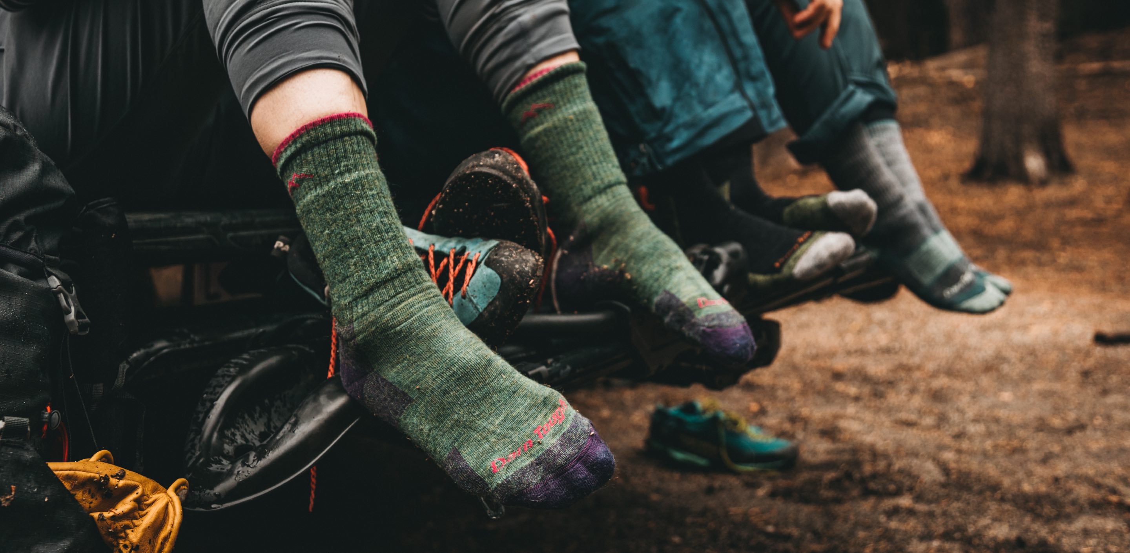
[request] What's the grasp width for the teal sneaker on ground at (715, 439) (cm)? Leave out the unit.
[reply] 11.2
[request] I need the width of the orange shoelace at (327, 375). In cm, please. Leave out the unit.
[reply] 0.4
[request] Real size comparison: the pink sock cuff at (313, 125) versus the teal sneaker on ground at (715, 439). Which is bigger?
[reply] teal sneaker on ground
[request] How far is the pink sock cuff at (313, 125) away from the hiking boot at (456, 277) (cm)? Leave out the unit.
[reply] 19.8
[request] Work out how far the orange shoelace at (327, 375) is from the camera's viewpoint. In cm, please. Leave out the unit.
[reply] 106.0
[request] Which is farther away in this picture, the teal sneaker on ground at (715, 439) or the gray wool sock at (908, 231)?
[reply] teal sneaker on ground
